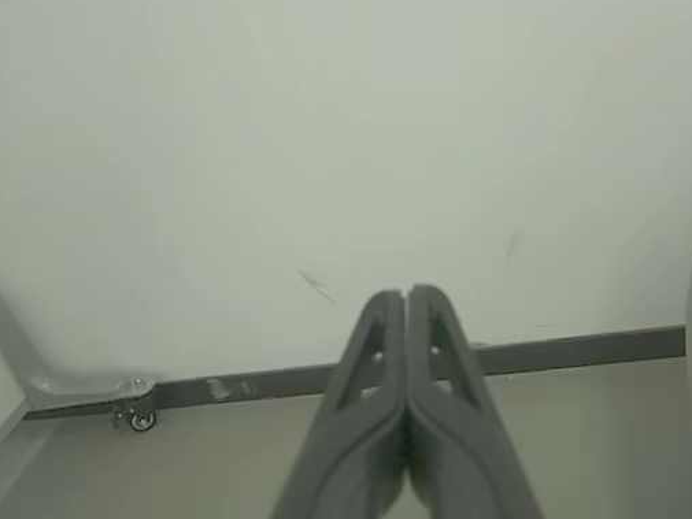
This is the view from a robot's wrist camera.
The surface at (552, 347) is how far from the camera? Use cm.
86.8
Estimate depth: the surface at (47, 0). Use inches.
31.1
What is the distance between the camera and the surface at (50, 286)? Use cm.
98.6
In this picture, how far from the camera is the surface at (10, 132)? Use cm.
87.8
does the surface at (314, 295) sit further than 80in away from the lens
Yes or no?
no
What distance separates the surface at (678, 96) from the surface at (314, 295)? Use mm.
489
